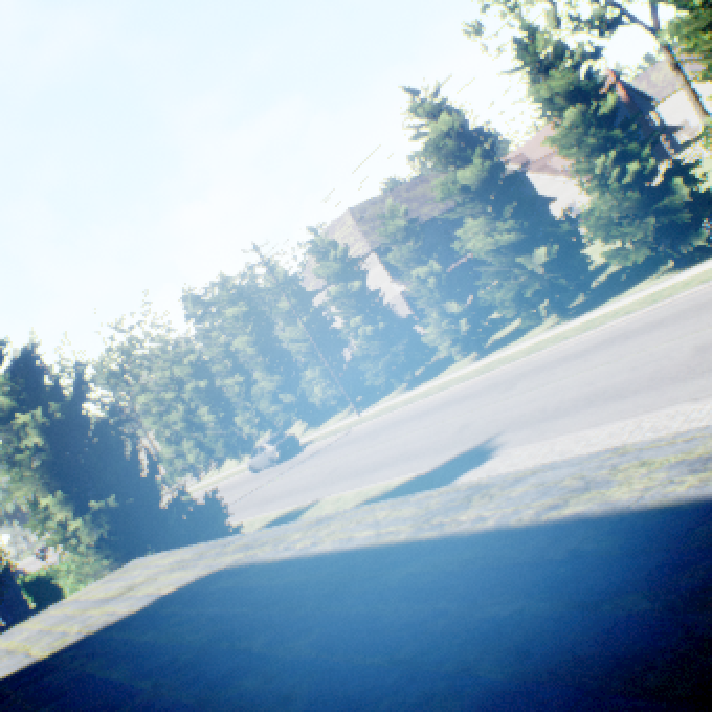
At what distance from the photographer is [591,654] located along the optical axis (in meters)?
1.75

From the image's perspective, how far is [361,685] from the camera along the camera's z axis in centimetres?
212

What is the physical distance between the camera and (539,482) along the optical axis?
415 cm

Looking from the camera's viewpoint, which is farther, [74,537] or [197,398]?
[197,398]

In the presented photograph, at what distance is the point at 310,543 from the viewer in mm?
5450

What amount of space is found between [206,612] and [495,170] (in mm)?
28836

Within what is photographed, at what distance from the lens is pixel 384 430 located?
30.1 m

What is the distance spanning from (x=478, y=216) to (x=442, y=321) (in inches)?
240

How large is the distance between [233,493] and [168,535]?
23.9 m

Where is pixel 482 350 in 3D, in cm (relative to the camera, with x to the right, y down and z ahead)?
(645, -34, 3545)

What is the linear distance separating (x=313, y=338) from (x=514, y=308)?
41.9 feet

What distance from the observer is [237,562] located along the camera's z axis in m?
6.12

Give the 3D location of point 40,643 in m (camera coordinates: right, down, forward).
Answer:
(-2.89, 2.62, 6.05)

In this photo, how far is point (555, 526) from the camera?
3.04 meters

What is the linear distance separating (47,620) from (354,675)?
23.1 feet

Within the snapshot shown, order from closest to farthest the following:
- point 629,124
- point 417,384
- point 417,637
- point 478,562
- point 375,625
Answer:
point 417,637 < point 375,625 < point 478,562 < point 629,124 < point 417,384

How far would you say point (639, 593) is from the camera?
2.00 meters

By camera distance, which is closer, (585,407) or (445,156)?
(585,407)

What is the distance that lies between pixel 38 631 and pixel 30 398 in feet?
36.7

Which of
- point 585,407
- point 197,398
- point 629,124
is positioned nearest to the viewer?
point 585,407

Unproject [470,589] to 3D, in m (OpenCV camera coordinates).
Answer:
(0.42, 0.88, 2.64)

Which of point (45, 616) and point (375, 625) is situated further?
point (45, 616)

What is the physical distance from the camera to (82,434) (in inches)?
704
